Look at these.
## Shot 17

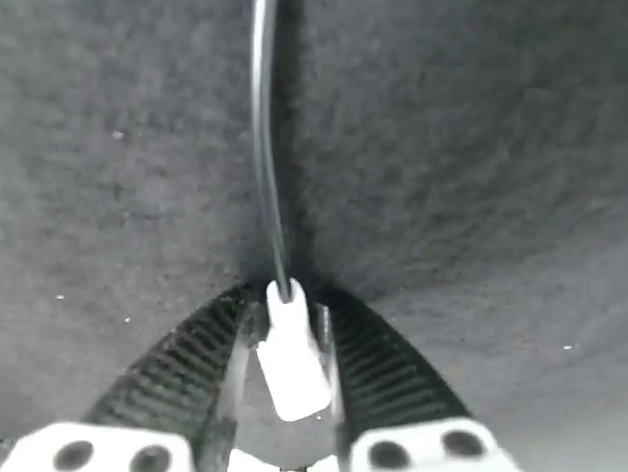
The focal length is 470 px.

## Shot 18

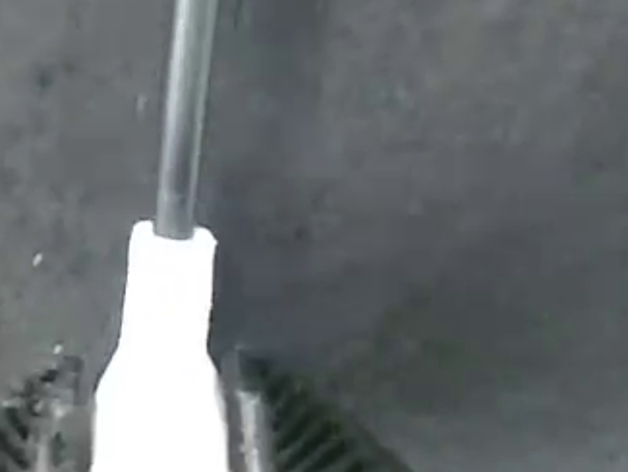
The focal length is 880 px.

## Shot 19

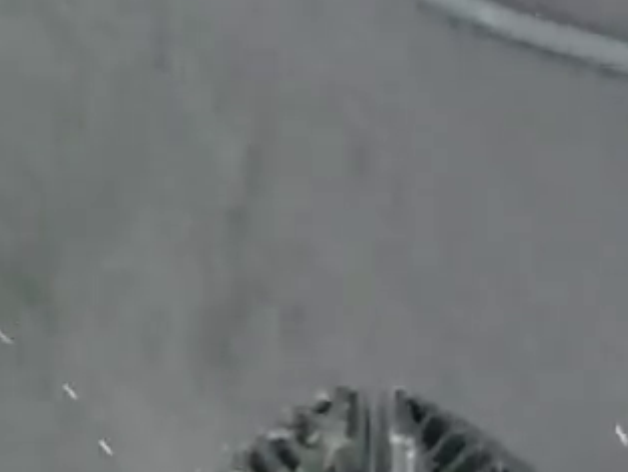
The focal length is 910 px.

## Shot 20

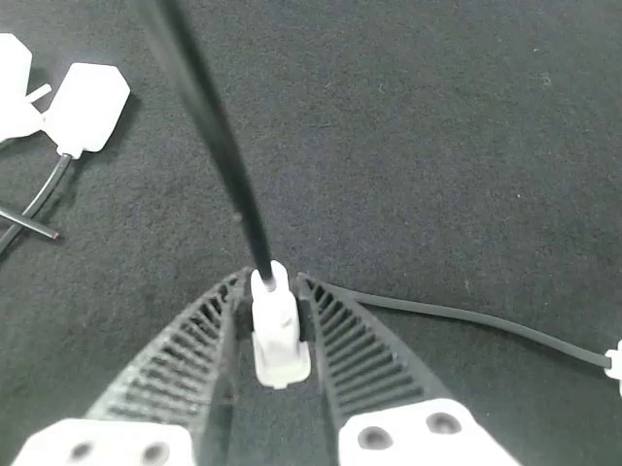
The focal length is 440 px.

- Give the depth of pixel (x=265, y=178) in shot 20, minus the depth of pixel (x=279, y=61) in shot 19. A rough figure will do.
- 5 centimetres
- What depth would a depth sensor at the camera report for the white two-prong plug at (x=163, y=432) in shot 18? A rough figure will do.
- ~12 centimetres
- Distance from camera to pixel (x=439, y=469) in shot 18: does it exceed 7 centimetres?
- yes
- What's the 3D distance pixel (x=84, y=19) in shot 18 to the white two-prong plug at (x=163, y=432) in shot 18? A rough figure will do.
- ~6 centimetres
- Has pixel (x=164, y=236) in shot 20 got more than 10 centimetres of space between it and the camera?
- yes
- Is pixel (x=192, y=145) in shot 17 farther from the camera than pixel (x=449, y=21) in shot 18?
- no
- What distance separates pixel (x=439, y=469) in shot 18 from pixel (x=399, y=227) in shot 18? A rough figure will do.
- ~4 centimetres
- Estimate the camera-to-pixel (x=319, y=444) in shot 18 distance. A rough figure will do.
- ~11 centimetres
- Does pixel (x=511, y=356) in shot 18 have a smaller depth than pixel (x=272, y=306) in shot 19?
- yes
